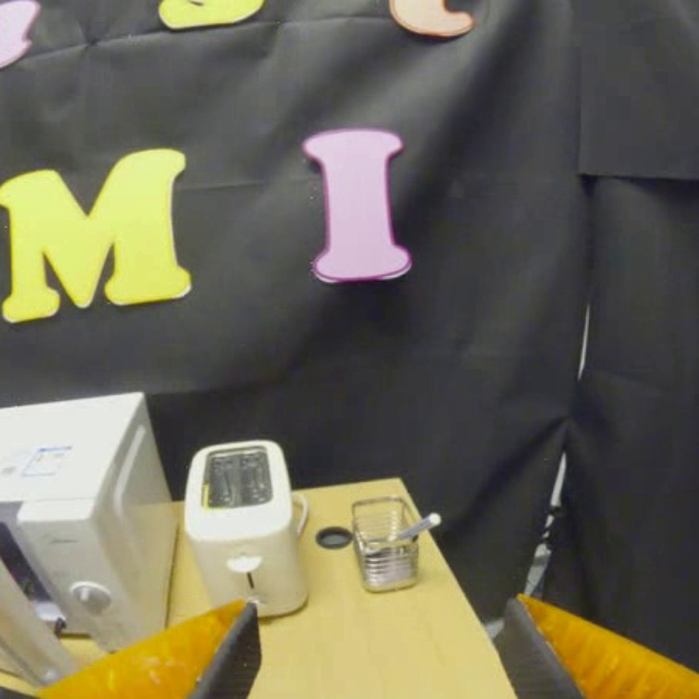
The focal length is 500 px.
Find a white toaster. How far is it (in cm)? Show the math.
Position in the image: (242, 524)
Edges: (183, 530), (301, 528)
Size in the image = sqrt((301 - 183)**2 + (530 - 528)**2) = 118 px
Physical size ~ 12.9 cm
Depth = focal length * physical size / size in the image = 500 * 12.9 / 118 = 54.7 cm
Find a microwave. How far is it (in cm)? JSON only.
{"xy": [17, 493], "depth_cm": 38.8}
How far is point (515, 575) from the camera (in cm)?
124.2
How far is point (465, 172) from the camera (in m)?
0.79
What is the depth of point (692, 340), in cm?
67.2
